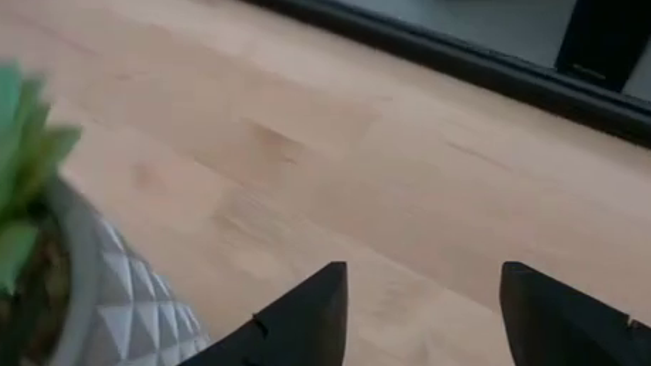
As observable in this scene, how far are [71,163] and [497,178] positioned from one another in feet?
0.918

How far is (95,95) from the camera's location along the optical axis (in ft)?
1.196

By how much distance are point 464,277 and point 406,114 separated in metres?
0.132

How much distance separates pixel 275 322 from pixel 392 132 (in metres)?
0.259

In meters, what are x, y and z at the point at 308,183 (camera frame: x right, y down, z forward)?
(-0.010, 0.001, 0.298)

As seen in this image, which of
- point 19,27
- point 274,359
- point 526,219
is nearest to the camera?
point 274,359

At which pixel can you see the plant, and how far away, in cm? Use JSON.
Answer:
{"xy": [7, 240], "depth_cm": 11.1}

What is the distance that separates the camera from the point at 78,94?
367mm

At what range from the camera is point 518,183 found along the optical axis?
28.4 cm

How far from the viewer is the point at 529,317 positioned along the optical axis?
0.083 m

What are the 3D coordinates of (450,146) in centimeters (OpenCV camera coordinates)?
(8.5, -2.5, 30.7)

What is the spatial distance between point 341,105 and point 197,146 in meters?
0.104

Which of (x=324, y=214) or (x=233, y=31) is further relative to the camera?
(x=233, y=31)

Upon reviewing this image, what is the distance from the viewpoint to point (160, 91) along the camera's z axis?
362 mm

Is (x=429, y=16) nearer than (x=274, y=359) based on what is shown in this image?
No

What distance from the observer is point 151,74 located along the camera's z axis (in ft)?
1.234

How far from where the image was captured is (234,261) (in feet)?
0.878

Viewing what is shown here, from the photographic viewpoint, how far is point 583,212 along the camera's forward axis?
0.266 meters
